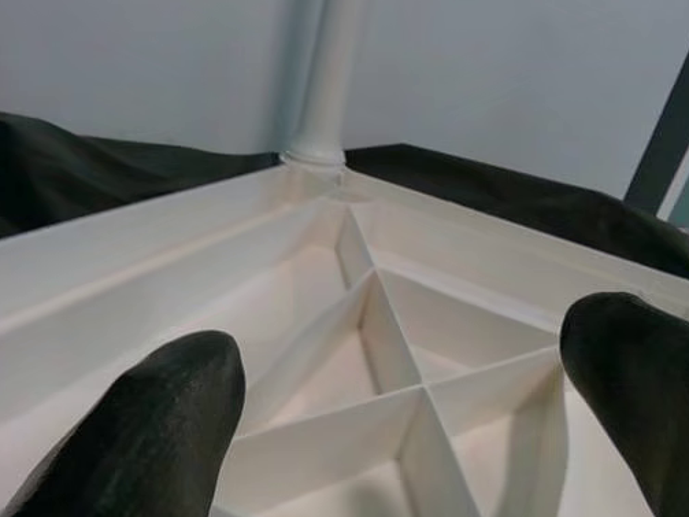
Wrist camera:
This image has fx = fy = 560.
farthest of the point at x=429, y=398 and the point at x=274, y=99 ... point at x=274, y=99
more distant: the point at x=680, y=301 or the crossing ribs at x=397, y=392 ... point at x=680, y=301
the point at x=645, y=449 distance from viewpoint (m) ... 0.077
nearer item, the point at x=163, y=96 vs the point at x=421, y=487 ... point at x=421, y=487
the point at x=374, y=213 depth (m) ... 0.381
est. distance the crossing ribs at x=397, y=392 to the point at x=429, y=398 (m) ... 0.011
